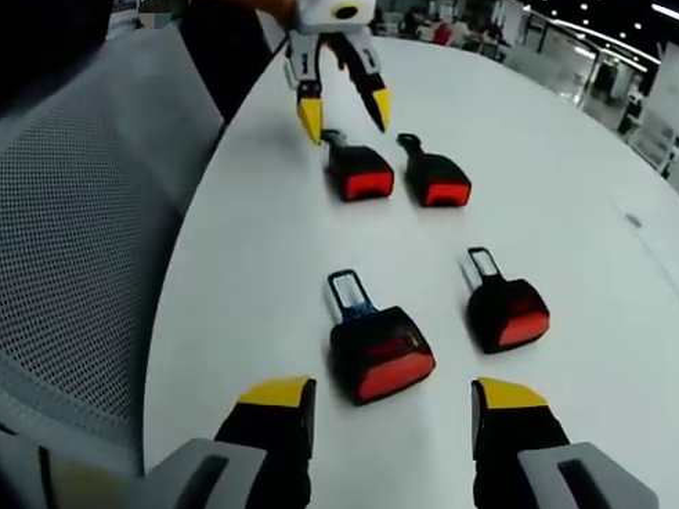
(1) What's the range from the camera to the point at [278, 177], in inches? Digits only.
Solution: 11.8
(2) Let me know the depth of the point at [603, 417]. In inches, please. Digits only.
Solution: 4.9
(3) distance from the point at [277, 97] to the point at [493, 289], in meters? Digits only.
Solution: 0.483
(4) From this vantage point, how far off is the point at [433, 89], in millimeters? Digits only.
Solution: 575
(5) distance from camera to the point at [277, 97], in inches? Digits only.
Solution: 18.7
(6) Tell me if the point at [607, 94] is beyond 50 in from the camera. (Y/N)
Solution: Y
